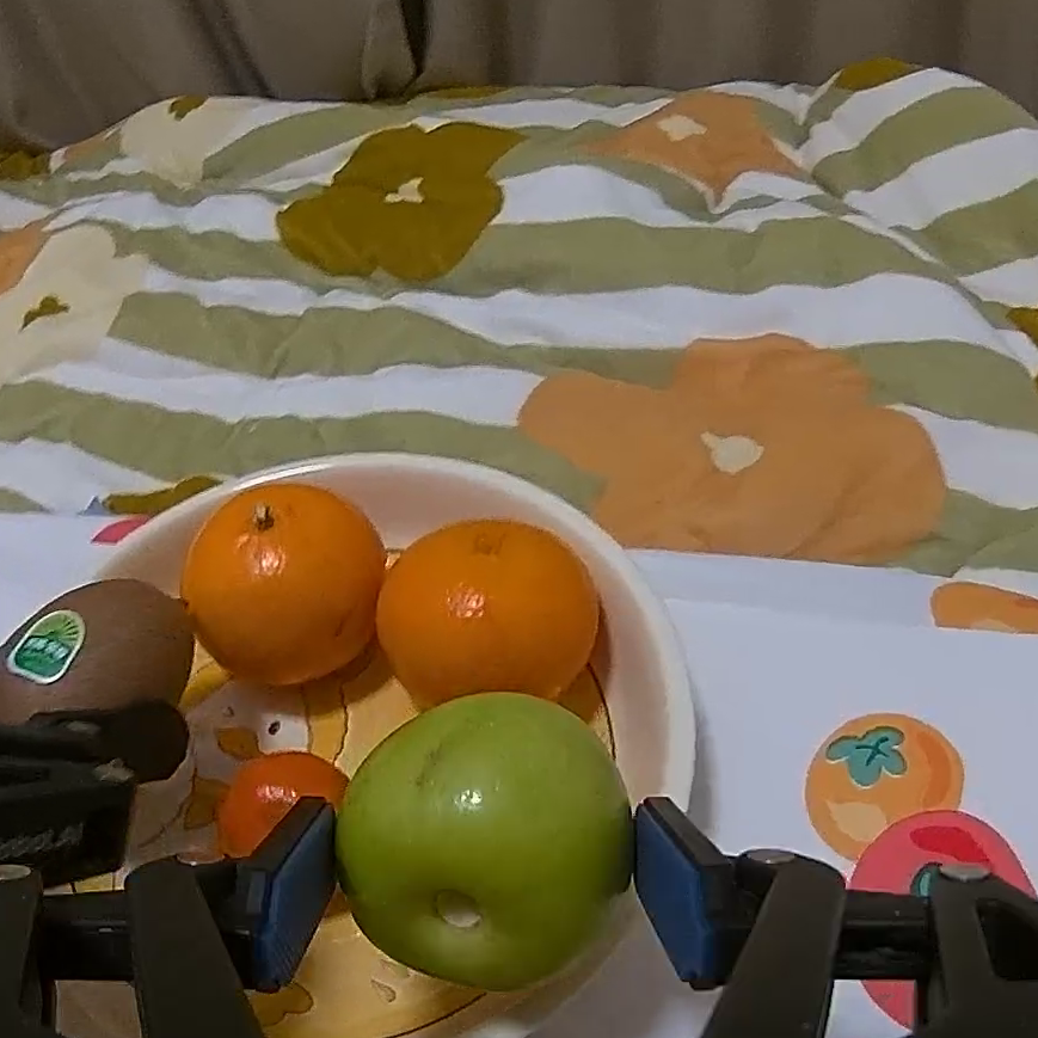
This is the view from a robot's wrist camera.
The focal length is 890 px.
If you sort the kiwi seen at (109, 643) and the green apple by negative x ascending, which is at index 0, the green apple or the kiwi?
the green apple
If the green apple got shoved away from the kiwi, would it move to the right from the camera's view?
yes
Suppose the green apple and the kiwi were aligned directly in front of the lens, one behind the other. Which would be hidden, the kiwi or the green apple?
the kiwi
